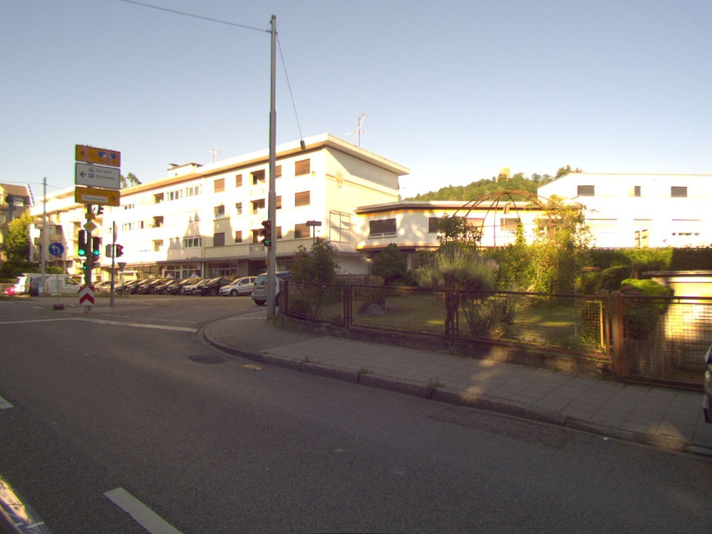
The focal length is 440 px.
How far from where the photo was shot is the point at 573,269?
562 inches

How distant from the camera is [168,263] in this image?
48648 mm

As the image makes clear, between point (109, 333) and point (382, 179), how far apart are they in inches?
1405

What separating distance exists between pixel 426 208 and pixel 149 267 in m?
33.2

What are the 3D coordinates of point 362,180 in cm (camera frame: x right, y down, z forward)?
(56, -794, 4196)

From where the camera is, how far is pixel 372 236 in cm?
3957

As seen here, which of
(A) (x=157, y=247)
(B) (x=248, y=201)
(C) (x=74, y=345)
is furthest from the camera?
(A) (x=157, y=247)

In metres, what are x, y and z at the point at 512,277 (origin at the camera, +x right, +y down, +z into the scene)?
(2.79, 0.19, 7.95)

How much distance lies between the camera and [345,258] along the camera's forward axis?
3925 cm

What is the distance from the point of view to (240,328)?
1233cm

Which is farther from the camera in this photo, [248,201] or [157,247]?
[157,247]

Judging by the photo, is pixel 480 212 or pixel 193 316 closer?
pixel 193 316

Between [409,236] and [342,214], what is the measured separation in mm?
6124

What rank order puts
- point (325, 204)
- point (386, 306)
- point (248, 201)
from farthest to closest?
point (248, 201) > point (325, 204) > point (386, 306)

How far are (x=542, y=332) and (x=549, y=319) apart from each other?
8.13 feet

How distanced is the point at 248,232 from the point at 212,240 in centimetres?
575

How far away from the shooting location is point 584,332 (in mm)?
8332

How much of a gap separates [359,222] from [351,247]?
2.36 m

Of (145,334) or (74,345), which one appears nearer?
(74,345)

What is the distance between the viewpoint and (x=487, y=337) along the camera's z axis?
7.73m

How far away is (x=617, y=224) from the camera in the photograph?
39.3 metres

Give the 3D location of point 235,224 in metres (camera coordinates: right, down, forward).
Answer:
(-12.05, -4.07, 44.21)

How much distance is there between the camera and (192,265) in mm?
48110
